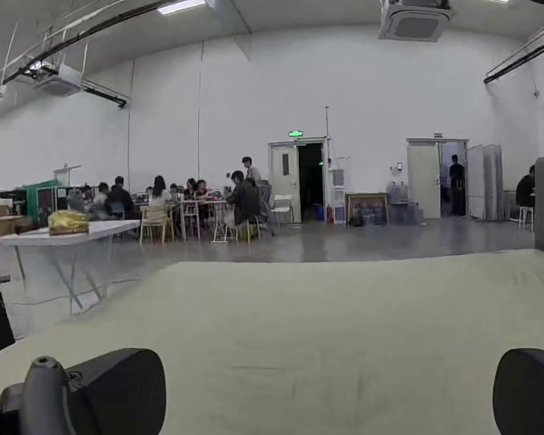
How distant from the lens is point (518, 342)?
455 millimetres

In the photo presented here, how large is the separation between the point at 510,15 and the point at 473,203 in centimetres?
521.7

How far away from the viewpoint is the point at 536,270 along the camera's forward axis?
84.2cm

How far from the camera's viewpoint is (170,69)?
7733 mm

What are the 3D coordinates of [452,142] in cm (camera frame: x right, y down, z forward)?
(461.2, -197.7, 642.8)

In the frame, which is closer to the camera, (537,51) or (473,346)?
(473,346)

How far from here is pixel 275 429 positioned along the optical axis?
0.380m

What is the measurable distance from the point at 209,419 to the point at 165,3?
16.100 ft

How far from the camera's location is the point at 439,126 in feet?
20.826

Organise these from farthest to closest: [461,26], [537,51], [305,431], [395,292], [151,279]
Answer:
[461,26], [537,51], [151,279], [395,292], [305,431]

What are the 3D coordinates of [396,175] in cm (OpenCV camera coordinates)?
(304.9, -104.0, 671.2)

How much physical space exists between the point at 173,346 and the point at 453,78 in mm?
8363

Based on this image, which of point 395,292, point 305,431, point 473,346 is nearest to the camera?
point 305,431

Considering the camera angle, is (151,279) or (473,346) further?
(151,279)

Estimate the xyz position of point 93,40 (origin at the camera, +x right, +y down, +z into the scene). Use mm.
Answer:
(-5249, -4760, 6350)

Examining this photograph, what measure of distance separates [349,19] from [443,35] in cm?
269.3

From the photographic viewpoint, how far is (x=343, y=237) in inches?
198.40

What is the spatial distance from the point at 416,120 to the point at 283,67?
3709 mm

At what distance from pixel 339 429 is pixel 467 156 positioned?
7.769 meters

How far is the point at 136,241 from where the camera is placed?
18.220 feet

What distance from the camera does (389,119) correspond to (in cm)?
661.6

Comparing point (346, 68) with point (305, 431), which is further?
point (346, 68)

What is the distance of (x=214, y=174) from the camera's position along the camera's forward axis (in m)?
7.680
